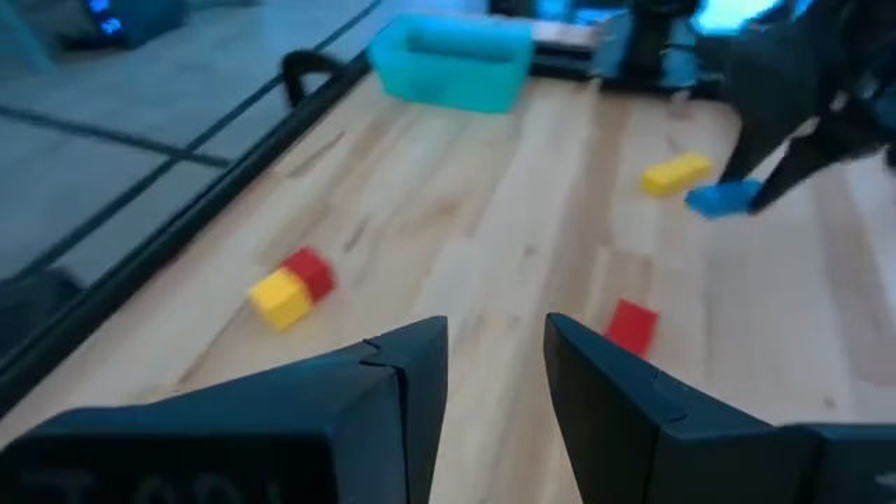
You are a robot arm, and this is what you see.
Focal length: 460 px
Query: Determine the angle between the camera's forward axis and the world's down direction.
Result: 43°
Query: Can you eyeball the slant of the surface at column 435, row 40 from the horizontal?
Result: 80°
